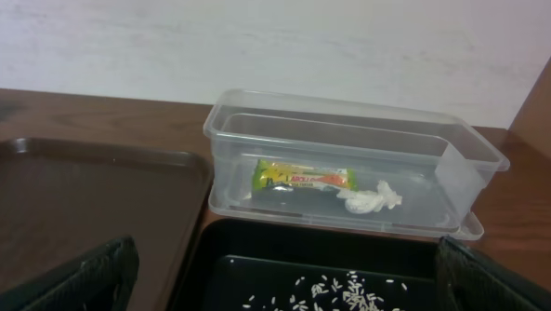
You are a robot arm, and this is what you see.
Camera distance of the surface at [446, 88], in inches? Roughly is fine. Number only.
24
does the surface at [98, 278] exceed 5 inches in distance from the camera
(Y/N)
N.
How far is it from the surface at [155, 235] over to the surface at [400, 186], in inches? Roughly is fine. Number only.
12
